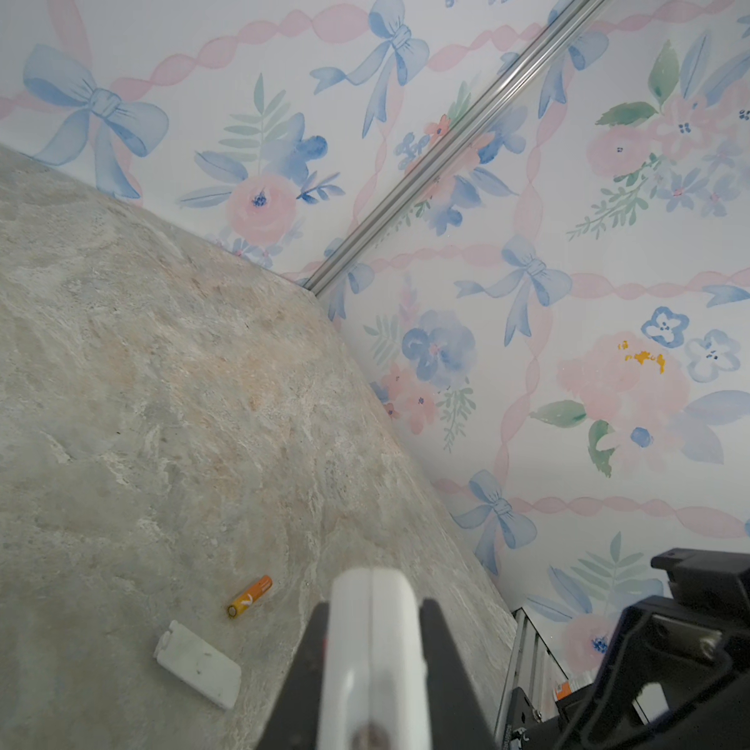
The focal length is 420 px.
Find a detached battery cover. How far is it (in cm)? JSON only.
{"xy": [199, 663], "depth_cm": 25.4}
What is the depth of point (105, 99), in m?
0.460
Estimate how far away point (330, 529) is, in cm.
45.2
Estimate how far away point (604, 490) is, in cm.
70.0
